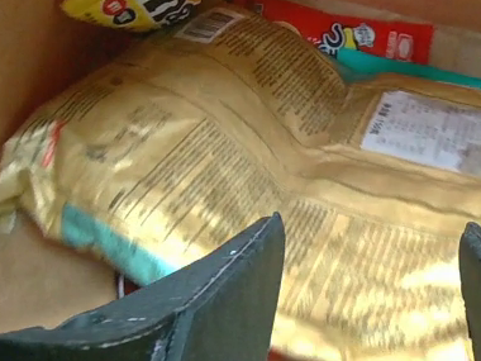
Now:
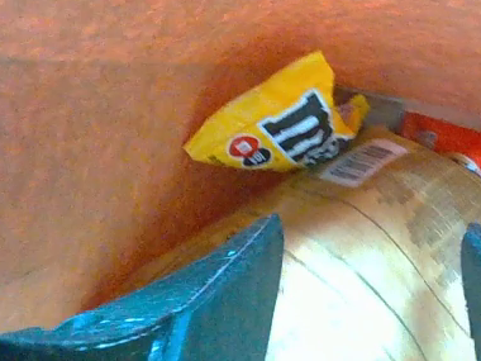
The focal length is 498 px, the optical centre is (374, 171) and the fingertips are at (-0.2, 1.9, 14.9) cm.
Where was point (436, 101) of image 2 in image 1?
out of view
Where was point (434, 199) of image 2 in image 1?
[268, 53]
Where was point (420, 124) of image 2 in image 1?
out of view
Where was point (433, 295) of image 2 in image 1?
[277, 120]
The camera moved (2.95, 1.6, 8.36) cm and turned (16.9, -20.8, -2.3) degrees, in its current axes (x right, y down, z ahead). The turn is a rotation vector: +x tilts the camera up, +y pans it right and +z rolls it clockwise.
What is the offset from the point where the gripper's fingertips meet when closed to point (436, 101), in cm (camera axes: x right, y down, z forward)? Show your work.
Same point in image 1: out of view, so can't triangulate
Depth ~ 26.3 cm
Right of the camera = (x - centre x) * depth / focal length = (436 - 374) * 26.3 / 498 = 3.3 cm
Down from the camera = (y - centre y) * depth / focal length = (101 - 171) * 26.3 / 498 = -3.7 cm
Offset = (right, down, depth) - fingertips = (3.3, -3.7, 26.3) - (-0.2, 1.9, 14.9) = (3.5, -5.6, 11.4) cm
If I closed now, would that point be between the fingertips? no
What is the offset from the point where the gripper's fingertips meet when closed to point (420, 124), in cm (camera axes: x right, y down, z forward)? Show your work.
Same point in image 1: out of view, so can't triangulate
Depth ~ 27.1 cm
Right of the camera = (x - centre x) * depth / focal length = (420 - 374) * 27.1 / 498 = 2.5 cm
Down from the camera = (y - centre y) * depth / focal length = (124 - 171) * 27.1 / 498 = -2.6 cm
Offset = (right, down, depth) - fingertips = (2.5, -2.6, 27.1) - (-0.2, 1.9, 14.9) = (2.7, -4.5, 12.2) cm
If I closed now, would that point be between the fingertips? no
